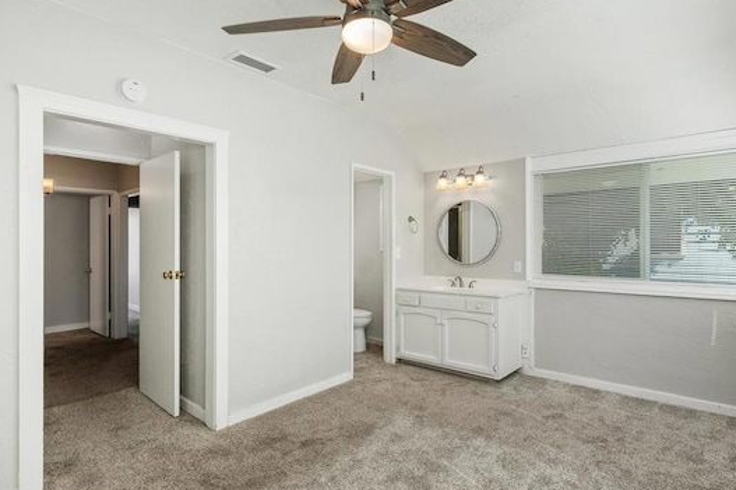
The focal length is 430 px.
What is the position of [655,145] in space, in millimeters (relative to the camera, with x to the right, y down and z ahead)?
(2304, -795, 3456)

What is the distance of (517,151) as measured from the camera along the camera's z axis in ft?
13.4

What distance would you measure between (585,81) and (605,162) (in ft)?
2.98

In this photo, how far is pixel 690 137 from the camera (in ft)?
10.9

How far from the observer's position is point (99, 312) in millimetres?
5866

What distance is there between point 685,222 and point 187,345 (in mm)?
3969

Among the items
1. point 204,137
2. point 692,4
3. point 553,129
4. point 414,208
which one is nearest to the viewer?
point 692,4

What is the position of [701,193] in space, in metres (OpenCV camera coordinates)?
(2.57, -0.40, 3.33)

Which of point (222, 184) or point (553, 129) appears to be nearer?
point (222, 184)

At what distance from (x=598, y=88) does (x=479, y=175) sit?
1383 millimetres

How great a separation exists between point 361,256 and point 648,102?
3414mm

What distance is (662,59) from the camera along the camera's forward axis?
274 cm

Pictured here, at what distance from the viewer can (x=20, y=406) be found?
2.05 m

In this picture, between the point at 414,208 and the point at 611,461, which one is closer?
the point at 611,461

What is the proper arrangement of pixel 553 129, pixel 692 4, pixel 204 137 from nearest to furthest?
1. pixel 692 4
2. pixel 204 137
3. pixel 553 129

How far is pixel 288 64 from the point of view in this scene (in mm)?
2925

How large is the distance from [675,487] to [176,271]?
10.5ft

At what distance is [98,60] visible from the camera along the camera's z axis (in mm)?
2321

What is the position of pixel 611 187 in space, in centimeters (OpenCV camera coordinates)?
(211, -50, 375)

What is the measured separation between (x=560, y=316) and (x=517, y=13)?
2698 millimetres

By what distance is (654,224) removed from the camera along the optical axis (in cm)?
355

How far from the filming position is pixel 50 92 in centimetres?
214
